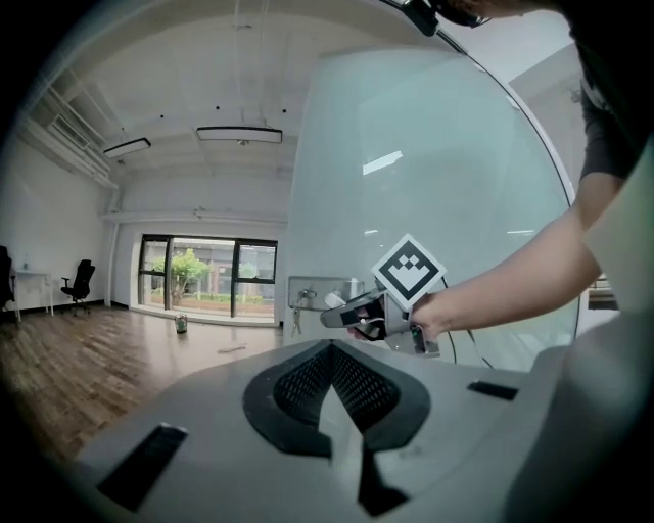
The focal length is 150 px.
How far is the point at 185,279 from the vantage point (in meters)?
2.79

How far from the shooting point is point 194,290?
283.3 centimetres

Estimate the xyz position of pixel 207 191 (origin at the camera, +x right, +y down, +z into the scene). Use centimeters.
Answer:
(-255.4, -150.6, 264.4)

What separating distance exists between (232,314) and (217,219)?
201.2cm

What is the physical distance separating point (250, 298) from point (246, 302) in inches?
5.29

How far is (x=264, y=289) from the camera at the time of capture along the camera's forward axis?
10.597 feet

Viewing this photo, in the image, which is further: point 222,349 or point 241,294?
point 241,294

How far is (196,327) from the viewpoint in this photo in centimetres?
224.6

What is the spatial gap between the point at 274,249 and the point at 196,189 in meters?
2.24

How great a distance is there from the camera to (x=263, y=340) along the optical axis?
224.8cm

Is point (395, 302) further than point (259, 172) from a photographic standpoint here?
No

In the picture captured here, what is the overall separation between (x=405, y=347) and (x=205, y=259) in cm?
397.7

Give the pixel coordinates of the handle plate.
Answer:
(307, 294)

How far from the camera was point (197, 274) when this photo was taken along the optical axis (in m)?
2.88

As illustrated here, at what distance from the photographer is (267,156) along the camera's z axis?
262.1cm

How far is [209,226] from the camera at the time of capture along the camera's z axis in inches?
112.30

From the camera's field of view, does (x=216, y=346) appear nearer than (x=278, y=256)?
Yes

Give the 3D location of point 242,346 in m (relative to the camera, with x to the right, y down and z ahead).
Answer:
(-1.245, 1.250, 1.932)
